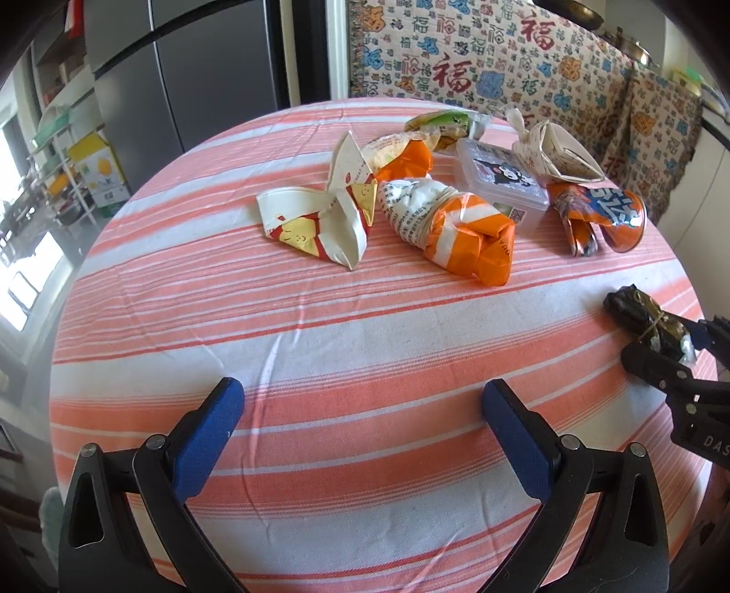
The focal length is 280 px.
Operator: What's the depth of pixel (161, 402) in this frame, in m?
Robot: Approximately 0.104 m.
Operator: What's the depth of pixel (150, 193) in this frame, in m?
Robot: Approximately 0.222 m.
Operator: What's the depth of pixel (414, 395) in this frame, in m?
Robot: Approximately 0.112 m.
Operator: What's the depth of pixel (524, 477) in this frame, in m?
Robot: Approximately 0.064 m.
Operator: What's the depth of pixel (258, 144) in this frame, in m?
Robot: Approximately 0.268 m.
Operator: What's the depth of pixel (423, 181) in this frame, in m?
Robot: Approximately 0.153 m.
